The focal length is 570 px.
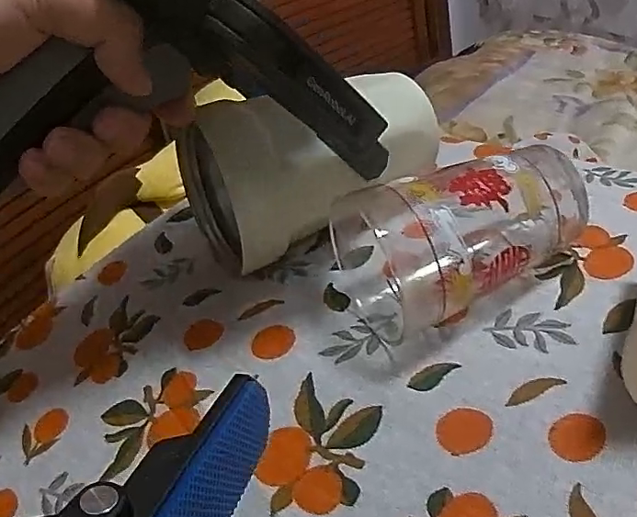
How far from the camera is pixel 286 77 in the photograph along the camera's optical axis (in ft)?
0.671

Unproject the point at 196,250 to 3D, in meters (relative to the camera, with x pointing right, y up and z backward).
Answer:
(-0.076, 0.004, -0.344)

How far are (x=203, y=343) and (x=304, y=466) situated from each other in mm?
93

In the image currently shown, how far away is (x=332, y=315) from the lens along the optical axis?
0.879 feet

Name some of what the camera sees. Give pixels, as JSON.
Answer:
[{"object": "printed glass", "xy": [461, 237]}]

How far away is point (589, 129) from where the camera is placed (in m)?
0.907

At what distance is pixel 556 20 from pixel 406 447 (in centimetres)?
215.5

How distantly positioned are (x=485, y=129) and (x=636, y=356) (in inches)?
32.51

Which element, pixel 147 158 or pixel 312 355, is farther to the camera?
pixel 147 158

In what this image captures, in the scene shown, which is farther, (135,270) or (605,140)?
(605,140)

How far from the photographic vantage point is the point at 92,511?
0.077m

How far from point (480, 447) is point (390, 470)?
33 millimetres

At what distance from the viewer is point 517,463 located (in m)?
0.178

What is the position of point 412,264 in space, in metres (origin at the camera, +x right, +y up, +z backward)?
(0.034, -0.002, -0.207)

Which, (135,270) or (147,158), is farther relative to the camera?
(147,158)

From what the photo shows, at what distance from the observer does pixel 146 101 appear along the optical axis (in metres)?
0.214

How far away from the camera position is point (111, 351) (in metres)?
0.285

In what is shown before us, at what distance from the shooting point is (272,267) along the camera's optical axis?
0.311 meters
